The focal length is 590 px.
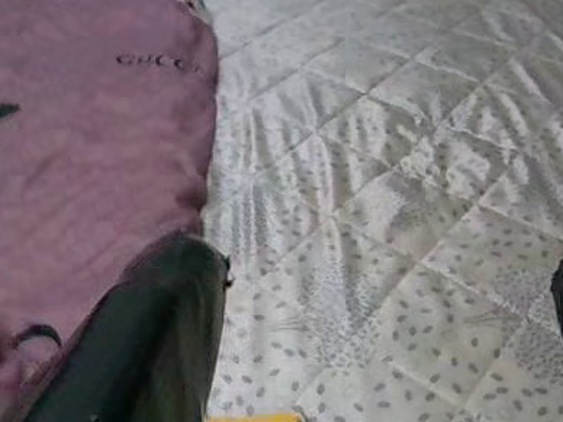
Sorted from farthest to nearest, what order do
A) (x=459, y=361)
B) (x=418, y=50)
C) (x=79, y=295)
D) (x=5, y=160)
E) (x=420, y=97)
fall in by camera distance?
(x=418, y=50)
(x=420, y=97)
(x=5, y=160)
(x=79, y=295)
(x=459, y=361)

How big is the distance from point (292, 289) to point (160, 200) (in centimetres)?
14.2

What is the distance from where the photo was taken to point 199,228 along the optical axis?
54.0cm

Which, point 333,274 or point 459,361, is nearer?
point 459,361

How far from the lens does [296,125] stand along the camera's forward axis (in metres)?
0.655

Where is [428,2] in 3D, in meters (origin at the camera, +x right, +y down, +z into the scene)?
(0.211, -0.297, 0.843)

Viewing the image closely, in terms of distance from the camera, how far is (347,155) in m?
0.613

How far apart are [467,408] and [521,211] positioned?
0.213 meters

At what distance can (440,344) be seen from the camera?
442 millimetres

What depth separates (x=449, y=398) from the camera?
1.349ft

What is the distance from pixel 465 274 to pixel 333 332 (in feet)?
0.410

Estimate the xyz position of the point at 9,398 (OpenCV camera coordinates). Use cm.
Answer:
(-16.9, 11.8, 38.7)

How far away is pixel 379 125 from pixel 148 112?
9.66 inches

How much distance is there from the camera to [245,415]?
1.376 feet

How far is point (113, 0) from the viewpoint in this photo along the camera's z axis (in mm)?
834

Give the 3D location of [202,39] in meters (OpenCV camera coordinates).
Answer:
(-0.097, -0.213, 0.767)

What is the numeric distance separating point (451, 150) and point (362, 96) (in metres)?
0.134

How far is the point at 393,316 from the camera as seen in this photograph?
46.4 centimetres

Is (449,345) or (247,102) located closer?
(449,345)

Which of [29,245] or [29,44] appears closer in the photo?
[29,245]

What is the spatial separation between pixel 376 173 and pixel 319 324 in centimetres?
18.8

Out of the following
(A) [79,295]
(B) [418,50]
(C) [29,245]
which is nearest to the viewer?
(A) [79,295]

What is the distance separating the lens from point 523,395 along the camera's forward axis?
0.405 meters
